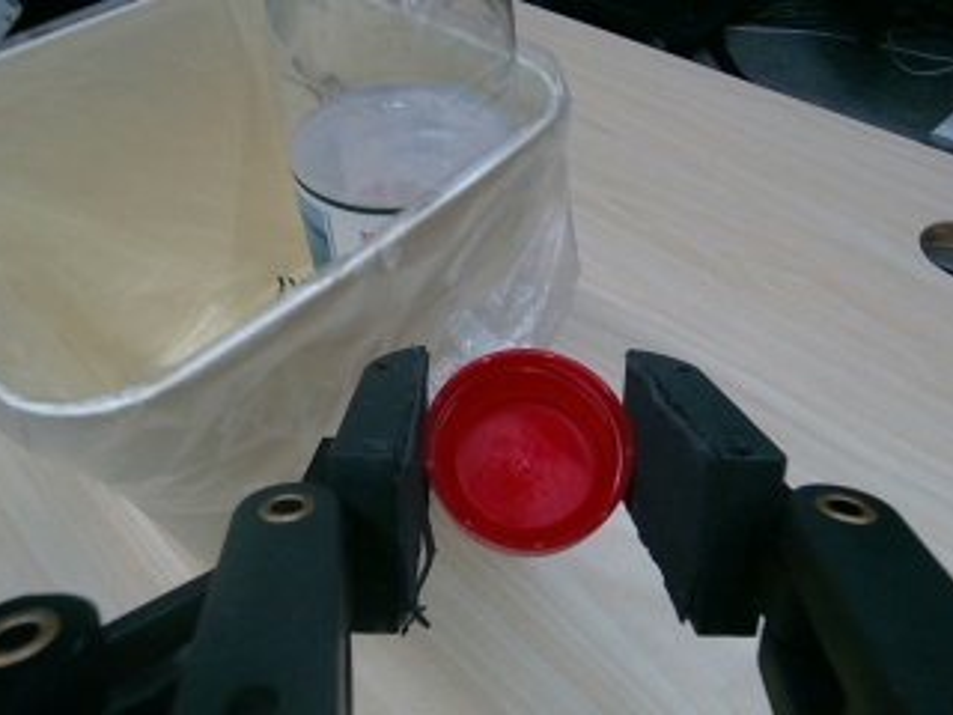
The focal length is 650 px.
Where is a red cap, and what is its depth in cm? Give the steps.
Pixel: (525, 448)
Endpoints: (530, 350), (530, 552)
Apparent span = 552 − 350 = 202 px
Physical span ≈ 2.9 cm
Distance = focal length × physical span / apparent span = 650 × 2.9 / 202 = 9.3 cm
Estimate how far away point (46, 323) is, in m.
0.242
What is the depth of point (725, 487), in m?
0.072
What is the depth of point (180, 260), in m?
0.282
